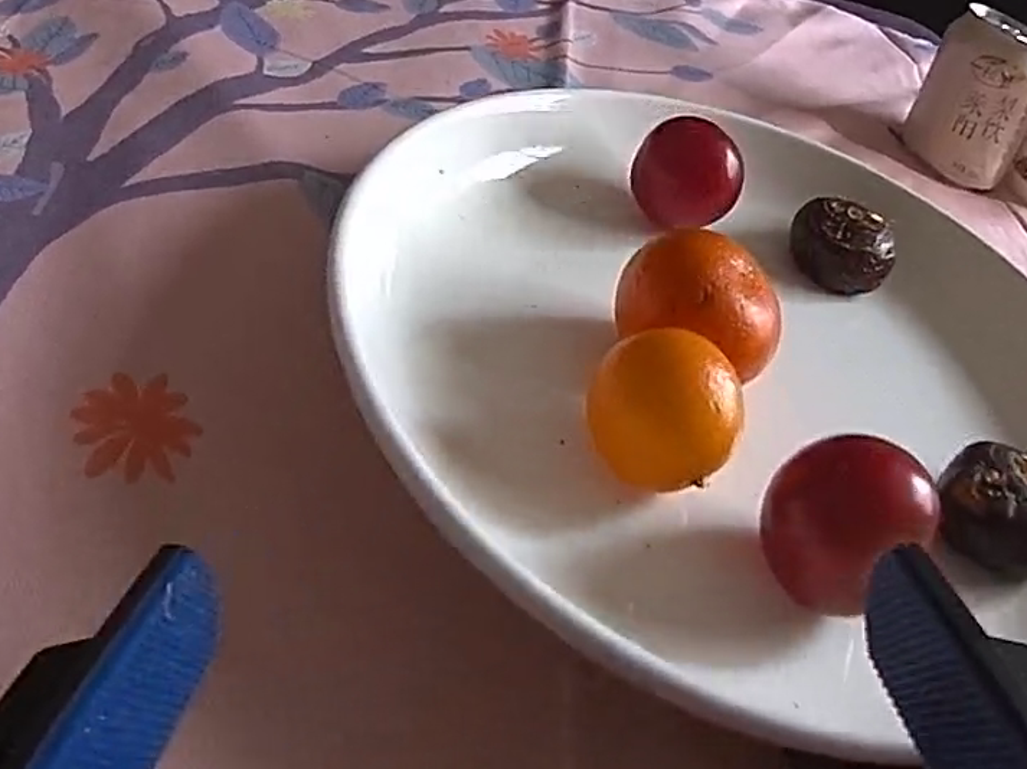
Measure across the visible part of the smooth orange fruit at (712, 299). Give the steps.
Real size ≈ 4.3 cm
Opposite edges: (626, 268), (780, 324)
Size in the image = √((780 − 626)² + (324 − 268)²) = 164 px
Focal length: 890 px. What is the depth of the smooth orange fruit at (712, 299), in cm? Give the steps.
Depth = focal length × real size ÷ size in the image = 890 × 4.3 ÷ 164 = 23.3 cm
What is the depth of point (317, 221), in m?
0.267
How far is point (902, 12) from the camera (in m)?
1.172
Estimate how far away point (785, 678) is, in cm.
17.4
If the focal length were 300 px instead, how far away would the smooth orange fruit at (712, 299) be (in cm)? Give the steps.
Depth = focal length × real size ÷ size in the image = 300 × 4.3 ÷ 164 = 7.9 cm
